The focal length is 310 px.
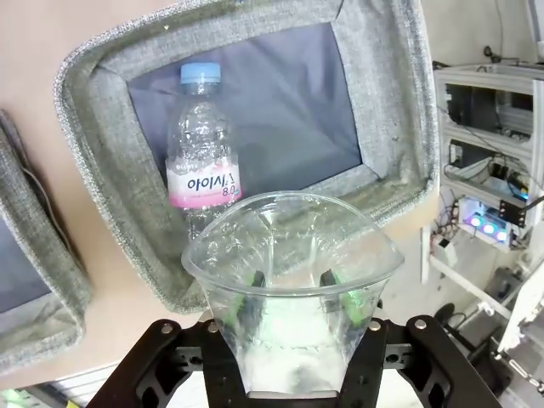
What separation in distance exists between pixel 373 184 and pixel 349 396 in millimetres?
297

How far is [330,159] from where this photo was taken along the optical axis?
0.321 m

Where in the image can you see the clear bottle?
[202,162]

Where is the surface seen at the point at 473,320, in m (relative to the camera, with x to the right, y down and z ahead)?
(1.919, 1.082, 2.403)

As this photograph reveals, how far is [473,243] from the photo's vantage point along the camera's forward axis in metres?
2.187

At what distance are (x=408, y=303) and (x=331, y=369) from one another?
2304mm

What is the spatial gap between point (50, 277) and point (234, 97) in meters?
0.222

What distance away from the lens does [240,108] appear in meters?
0.269

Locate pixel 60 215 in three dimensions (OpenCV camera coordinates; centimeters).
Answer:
(-20.5, 0.6, 24.4)

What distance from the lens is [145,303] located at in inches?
12.26

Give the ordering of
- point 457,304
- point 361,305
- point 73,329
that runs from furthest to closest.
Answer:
point 457,304 → point 73,329 → point 361,305

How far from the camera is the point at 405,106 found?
0.285 metres

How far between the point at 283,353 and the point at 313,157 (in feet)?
0.815

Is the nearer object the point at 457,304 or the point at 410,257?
the point at 410,257

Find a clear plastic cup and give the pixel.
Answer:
(293, 285)

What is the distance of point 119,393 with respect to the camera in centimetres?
7.2

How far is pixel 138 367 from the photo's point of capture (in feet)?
0.274

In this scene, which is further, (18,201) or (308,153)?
(308,153)

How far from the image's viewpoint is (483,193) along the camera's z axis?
1.249 m
